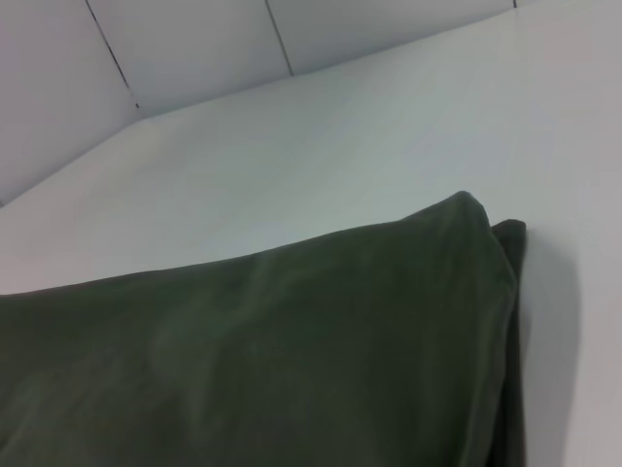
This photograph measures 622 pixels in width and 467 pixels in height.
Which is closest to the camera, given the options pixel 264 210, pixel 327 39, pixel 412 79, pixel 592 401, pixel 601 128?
pixel 592 401

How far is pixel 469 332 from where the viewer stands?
277 mm

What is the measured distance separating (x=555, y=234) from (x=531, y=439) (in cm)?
14.9

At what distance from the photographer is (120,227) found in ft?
2.134

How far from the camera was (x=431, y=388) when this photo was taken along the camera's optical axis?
0.256 m

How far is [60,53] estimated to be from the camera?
1106 millimetres

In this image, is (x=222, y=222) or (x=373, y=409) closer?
(x=373, y=409)

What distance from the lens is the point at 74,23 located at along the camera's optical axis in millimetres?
1136

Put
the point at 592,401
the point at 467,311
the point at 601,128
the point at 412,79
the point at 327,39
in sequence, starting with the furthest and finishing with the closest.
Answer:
the point at 327,39, the point at 412,79, the point at 601,128, the point at 467,311, the point at 592,401

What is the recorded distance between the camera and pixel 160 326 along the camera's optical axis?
39.2 cm

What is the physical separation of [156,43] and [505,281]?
1017mm

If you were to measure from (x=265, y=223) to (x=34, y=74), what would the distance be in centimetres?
76.2

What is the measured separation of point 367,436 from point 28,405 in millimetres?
235

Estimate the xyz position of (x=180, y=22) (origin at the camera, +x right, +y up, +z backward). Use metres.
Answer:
(-0.253, 0.395, -1.100)

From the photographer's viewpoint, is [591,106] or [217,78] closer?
[591,106]

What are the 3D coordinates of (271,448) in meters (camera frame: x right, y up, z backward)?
(-0.020, -0.093, -0.260)

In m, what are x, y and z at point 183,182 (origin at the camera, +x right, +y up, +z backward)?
(-0.164, 0.066, -0.726)

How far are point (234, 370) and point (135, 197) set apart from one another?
18.83 inches

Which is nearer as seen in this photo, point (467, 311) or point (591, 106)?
point (467, 311)

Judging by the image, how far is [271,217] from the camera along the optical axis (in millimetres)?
519

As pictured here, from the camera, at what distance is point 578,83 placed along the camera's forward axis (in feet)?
1.786

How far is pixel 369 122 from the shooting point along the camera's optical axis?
26.53 inches

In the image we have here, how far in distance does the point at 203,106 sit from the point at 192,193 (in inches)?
20.35
